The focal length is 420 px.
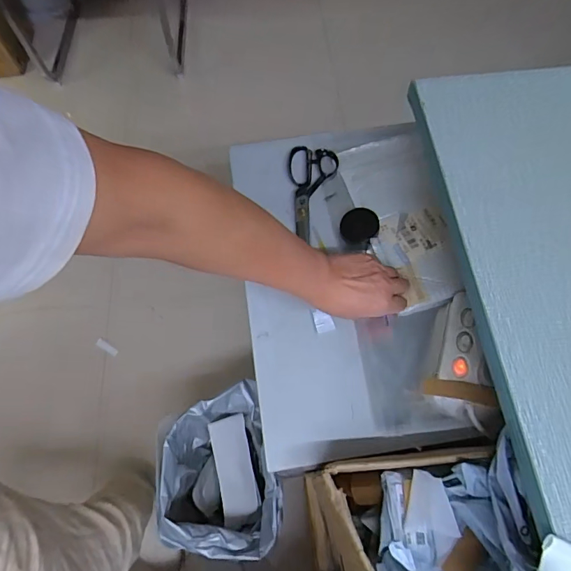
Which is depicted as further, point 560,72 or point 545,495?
point 560,72

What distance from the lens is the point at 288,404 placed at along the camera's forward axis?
0.526 m

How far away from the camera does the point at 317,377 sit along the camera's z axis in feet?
1.766

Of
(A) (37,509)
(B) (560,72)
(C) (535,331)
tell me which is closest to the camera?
(C) (535,331)

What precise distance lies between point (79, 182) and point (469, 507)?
474mm

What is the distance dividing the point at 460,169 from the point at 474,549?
0.446m

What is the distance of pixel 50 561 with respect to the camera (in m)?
0.514

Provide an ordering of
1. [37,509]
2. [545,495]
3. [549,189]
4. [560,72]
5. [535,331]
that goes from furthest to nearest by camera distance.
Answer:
[37,509] → [560,72] → [549,189] → [535,331] → [545,495]

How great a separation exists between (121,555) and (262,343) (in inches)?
17.95

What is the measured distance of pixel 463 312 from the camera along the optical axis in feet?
1.774

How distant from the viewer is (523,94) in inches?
21.10

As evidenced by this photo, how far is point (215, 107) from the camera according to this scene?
1.920 metres

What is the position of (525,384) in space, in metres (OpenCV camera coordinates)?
(0.211, 0.088, 0.374)

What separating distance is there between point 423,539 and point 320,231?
41.0cm

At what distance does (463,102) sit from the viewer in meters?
0.520

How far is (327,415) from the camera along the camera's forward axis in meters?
0.515

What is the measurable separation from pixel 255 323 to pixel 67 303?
1073 mm

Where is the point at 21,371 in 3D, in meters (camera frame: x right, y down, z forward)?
(-0.809, 0.264, 1.300)

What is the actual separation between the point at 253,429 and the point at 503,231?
63.5 centimetres

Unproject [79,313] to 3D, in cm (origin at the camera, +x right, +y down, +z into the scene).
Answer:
(-67.7, 9.3, 139.7)

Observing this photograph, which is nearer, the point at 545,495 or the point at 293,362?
the point at 545,495

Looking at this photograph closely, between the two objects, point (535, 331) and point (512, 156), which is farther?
point (512, 156)

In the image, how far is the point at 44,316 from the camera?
4.504ft
